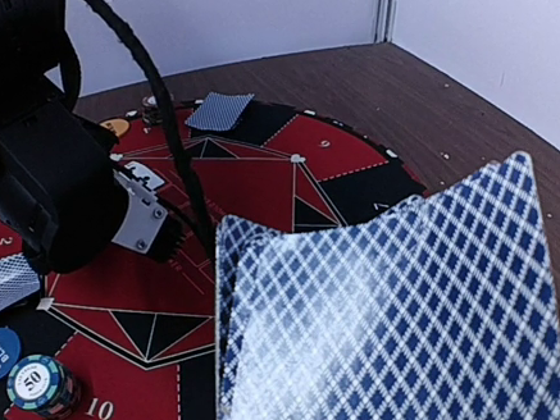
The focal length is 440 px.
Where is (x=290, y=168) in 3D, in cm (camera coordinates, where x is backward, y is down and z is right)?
(-45.2, -4.3, 1.1)

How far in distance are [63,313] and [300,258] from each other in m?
0.296

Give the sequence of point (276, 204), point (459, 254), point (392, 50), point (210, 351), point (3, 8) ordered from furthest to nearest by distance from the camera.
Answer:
point (392, 50) > point (276, 204) > point (210, 351) > point (3, 8) > point (459, 254)

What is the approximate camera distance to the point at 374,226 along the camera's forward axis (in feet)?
0.272

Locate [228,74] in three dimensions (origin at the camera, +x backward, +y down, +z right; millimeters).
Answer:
(-645, -207, -81)

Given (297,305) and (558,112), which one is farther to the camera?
(558,112)

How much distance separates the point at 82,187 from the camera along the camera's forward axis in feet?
0.590

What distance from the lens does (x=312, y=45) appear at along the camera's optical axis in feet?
2.569

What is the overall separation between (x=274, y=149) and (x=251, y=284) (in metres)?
0.398

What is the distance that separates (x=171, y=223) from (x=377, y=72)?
1.566 feet

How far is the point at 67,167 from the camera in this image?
0.177 m

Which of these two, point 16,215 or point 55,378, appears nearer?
point 16,215

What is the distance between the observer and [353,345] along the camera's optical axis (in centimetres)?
7.2

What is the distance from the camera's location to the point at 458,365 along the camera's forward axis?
5.9cm

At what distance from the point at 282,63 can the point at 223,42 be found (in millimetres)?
118

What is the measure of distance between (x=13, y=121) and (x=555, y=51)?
1.930ft

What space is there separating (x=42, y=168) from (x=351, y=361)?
16.1 cm

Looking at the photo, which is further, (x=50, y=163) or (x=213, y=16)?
(x=213, y=16)

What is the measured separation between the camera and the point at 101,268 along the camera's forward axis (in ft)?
1.148

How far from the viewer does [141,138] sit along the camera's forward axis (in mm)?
504

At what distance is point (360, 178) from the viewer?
0.437 m

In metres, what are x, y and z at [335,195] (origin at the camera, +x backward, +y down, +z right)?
(-0.417, -0.014, 0.053)

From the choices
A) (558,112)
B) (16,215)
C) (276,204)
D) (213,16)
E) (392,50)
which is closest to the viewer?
(16,215)
